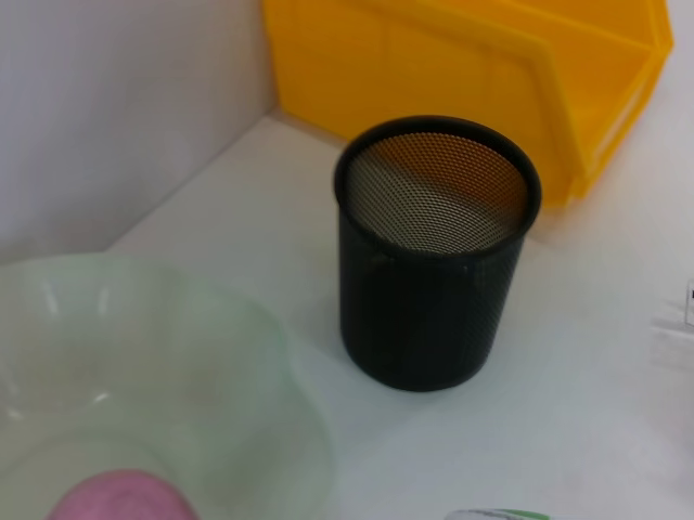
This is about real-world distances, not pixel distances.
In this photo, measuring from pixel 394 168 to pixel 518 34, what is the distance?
8.3cm

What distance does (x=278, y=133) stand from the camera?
44.7cm

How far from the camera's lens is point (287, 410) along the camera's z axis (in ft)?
0.875

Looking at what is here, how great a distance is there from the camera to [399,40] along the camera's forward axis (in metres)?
0.348

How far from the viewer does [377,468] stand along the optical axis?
297 millimetres

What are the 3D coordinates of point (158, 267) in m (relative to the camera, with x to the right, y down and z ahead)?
(-0.082, 0.002, 0.303)

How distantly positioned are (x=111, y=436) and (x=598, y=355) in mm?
239

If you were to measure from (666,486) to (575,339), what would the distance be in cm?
8.0

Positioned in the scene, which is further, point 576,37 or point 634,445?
point 576,37

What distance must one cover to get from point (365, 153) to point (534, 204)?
75 mm

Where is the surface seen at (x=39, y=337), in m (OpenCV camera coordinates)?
(-0.136, 0.034, 0.302)

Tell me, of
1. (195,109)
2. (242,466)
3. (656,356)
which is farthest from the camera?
(195,109)

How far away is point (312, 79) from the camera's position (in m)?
0.413

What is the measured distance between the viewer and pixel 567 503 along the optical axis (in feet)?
0.940

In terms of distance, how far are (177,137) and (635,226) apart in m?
0.275

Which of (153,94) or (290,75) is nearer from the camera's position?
(153,94)

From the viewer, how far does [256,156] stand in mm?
433

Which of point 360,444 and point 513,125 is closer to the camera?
point 360,444

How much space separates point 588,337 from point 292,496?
0.177 metres

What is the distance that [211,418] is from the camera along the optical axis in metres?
0.302

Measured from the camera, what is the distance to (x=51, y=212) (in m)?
0.337

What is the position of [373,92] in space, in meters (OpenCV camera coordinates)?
(0.020, -0.100, 0.388)

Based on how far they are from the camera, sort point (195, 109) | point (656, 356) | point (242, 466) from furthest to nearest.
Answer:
point (195, 109), point (656, 356), point (242, 466)
